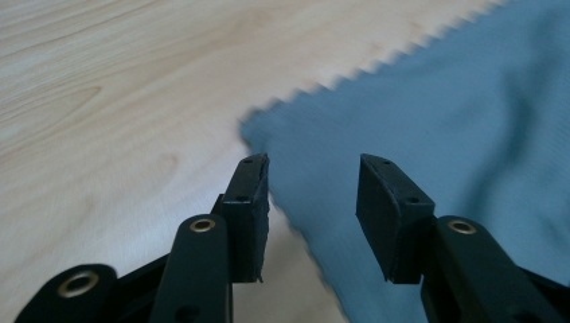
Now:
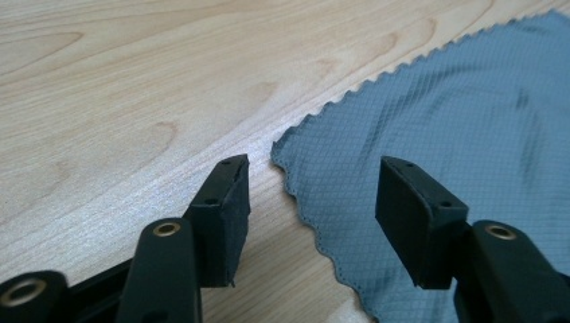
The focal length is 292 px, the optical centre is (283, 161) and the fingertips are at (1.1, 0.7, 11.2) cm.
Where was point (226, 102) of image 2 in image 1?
[219, 131]
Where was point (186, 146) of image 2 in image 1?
[185, 173]
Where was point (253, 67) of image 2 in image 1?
[243, 97]
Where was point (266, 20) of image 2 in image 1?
[254, 51]
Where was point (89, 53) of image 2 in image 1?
[106, 102]
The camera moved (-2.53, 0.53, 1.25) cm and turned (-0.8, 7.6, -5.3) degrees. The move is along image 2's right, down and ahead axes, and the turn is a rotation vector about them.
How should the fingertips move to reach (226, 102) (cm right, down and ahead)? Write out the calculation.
In image 1: (219, 131)
Lens distortion: small
Without the rotation = (219, 131) rotated by (0.8, -7.6, 5.3) degrees = (180, 118)
Parallax in x = 180 − 226 = -46 px
Pixels from centre = 180 − 283 = -103 px
Depth = (focal length × move right − pixels from centre × move ahead) ÷ parallax = (292 × (-2.53) − (-103) × 1.25) ÷ (-46) = (-738.76 − (-128.75)) ÷ (-46) = -610.01 ÷ (-46) = 13.3 cm
Right of the camera = (x − centre x) × depth ÷ focal length = (226 − 283) × 13.3 ÷ 292 = -2.6 cm
Down from the camera = (y − centre y) × depth ÷ focal length = (102 − 161) × 13.3 ÷ 292 = -2.7 cm
From the fingertips = (right, down, depth) − fingertips = (-2.6, -2.7, 13.3) − (1.1, 0.7, 11.2) = (-3.7, -3.4, 2.1) cm
Between the fingers? no
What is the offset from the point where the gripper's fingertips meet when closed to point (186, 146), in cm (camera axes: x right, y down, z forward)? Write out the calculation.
In image 1: (185, 173)
Lens distortion: small
Without the rotation = (185, 173) rotated by (0.8, -7.6, 5.3) degrees = (139, 158)
Parallax in x = 139 − 186 = -47 px
Pixels from centre = 139 − 283 = -144 px
Depth = (focal length × move right − pixels from centre × move ahead) ÷ parallax = (292 × (-2.53) − (-144) × 1.25) ÷ (-47) = (-738.76 − (-180)) ÷ (-47) = -558.76 ÷ (-47) = 11.9 cm
Right of the camera = (x − centre x) × depth ÷ focal length = (186 − 283) × 11.9 ÷ 292 = -4.0 cm
Down from the camera = (y − centre y) × depth ÷ focal length = (146 − 161) × 11.9 ÷ 292 = -0.6 cm
From the fingertips = (right, down, depth) − fingertips = (-4.0, -0.6, 11.9) − (1.1, 0.7, 11.2) = (-5.1, -1.3, 0.7) cm
Between the fingers? no
